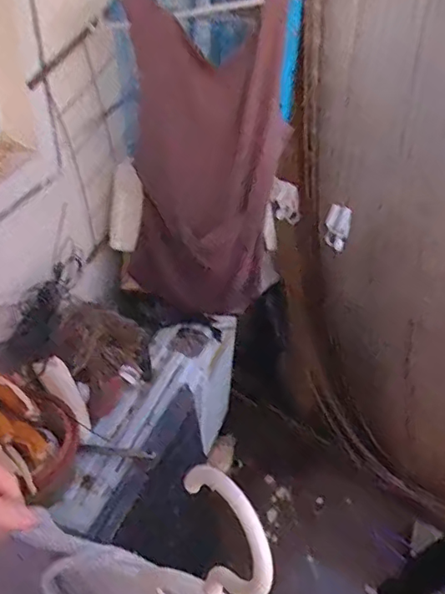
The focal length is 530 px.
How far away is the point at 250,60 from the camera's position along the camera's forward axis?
37.18 inches

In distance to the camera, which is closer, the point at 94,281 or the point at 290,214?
the point at 94,281

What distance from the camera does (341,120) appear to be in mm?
1203

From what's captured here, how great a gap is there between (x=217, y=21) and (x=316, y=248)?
579mm

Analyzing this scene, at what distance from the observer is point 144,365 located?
1.13 metres

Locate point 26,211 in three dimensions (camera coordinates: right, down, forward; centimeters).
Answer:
(-35.7, -15.4, 96.3)

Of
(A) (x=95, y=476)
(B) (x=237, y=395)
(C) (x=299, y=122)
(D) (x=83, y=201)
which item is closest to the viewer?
(A) (x=95, y=476)

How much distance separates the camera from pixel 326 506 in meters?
1.50

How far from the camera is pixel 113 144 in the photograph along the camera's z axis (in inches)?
45.72

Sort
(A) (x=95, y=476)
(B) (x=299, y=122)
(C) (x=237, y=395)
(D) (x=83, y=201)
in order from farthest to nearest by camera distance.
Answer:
1. (C) (x=237, y=395)
2. (B) (x=299, y=122)
3. (D) (x=83, y=201)
4. (A) (x=95, y=476)

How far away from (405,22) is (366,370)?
827mm

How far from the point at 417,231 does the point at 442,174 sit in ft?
0.43

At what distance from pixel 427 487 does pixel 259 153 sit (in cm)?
101.6

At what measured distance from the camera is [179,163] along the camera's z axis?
1121 millimetres

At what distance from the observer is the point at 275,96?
95.4cm

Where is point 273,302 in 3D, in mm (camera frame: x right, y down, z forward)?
(148, 19, 1577)

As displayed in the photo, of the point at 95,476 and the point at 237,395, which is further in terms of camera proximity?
the point at 237,395

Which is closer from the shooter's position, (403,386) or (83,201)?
(83,201)

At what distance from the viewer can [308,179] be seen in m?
1.31

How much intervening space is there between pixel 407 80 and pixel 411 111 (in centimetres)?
6.1

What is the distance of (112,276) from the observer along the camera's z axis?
1.24 m

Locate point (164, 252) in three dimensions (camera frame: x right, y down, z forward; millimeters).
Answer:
(-141, -105, 1284)

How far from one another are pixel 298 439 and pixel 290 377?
18.9 centimetres
